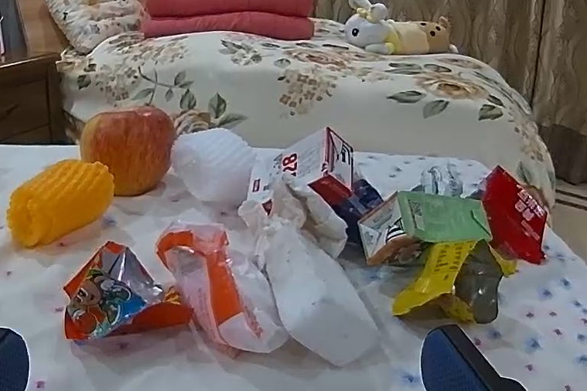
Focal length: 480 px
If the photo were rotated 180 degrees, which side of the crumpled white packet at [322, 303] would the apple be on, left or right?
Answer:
right
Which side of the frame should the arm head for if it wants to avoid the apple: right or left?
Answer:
right
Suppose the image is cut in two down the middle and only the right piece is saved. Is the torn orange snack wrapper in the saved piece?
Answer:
no
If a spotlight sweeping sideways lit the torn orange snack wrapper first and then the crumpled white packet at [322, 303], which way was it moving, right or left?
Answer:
right
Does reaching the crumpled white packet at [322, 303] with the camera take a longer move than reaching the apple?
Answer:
no
